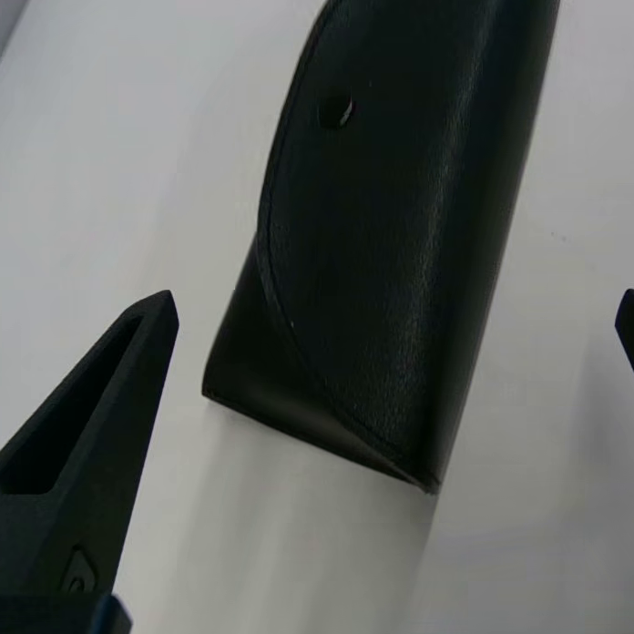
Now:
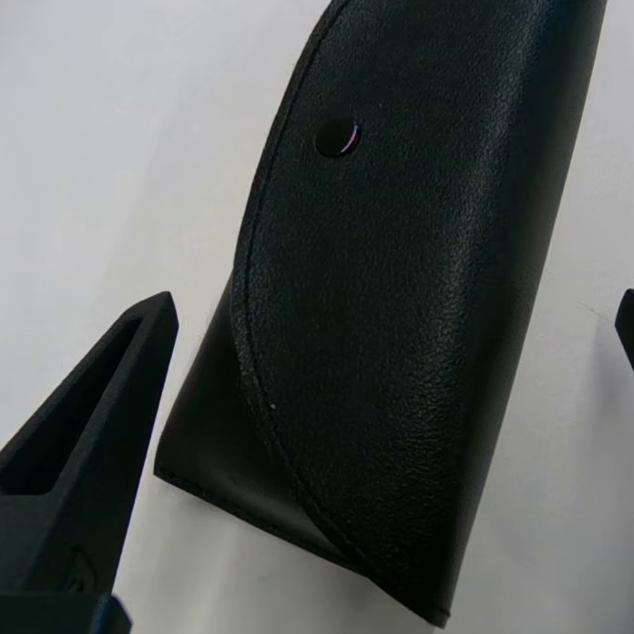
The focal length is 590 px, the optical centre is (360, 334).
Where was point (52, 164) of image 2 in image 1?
[103, 153]
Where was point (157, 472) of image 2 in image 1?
[205, 395]
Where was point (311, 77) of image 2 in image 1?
[313, 65]
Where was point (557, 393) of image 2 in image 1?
[532, 318]
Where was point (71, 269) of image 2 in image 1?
[125, 238]
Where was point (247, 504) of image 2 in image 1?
[278, 412]
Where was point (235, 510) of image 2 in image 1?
[269, 419]
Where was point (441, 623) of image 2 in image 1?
[433, 490]
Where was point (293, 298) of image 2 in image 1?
[306, 241]
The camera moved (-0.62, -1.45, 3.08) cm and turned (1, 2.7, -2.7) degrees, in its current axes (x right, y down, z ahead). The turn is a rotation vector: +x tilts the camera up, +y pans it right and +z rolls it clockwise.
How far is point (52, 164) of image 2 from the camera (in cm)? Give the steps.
Match in image 1: (103, 153)
Lens distortion: small
Corrected for the turn = (103, 153) rotated by (-1, -2.7, 2.7) degrees = (80, 148)
Shift in x = 80 - 52 = 28 px
Pixels from centre = 80 - 360 = -280 px
Depth = (focal length × move right - pixels from centre × move ahead) / shift = (590 × (-0.62) - (-280) × 3.08) / 28 = (-365.8 - (-862.4)) / 28 = 496.6 / 28 = 17.7 cm
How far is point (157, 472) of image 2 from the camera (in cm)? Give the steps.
Match in image 1: (205, 395)
Lens distortion: small
Corrected for the turn = (205, 395) rotated by (-1, -2.7, 2.7) degrees = (172, 398)
Shift in y = 398 - 472 = -74 px
Pixels from centre = 398 - 334 = 64 px
Depth = (focal length × move down - pixels from centre × move ahead) / shift = (590 × (-1.45) - 64 × 3.08) / (-74) = (-855.5 - 197.12) / (-74) = -1052.62 / (-74) = 14.2 cm
